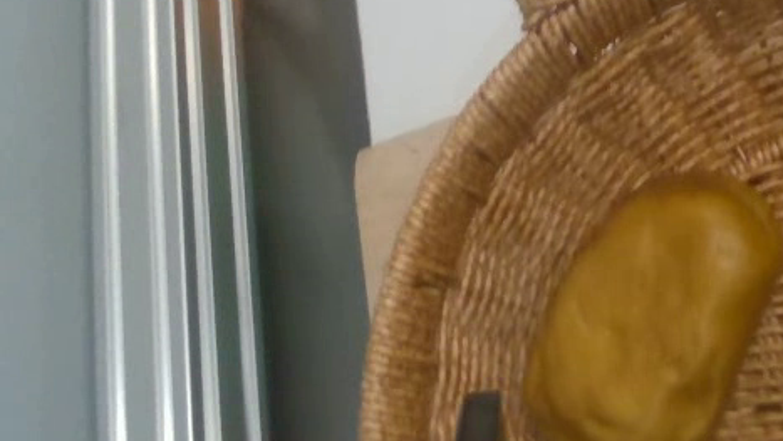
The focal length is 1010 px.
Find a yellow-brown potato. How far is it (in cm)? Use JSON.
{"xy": [658, 306], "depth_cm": 26.8}
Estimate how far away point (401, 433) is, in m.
0.287
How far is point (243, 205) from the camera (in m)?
0.564
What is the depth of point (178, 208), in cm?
52.6
